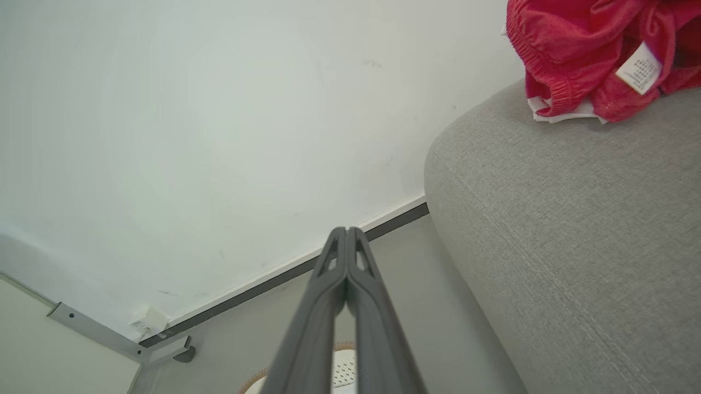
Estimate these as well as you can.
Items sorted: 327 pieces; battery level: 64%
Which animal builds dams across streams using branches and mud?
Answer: The beaver builds dams from branches and mud.
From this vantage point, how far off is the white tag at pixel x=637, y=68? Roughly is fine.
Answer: roughly 18 cm
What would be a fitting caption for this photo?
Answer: A gripper's view of a room corner with clothing resting on grey upholstered furniture.
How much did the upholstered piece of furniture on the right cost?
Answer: The photo can't show what it cost, so I can't tell.
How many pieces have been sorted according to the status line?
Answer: The status line says 327 pieces have been sorted.
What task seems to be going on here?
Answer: The gripper may be about to pick up or tidy the red cloth item, though it isn't touching it yet.
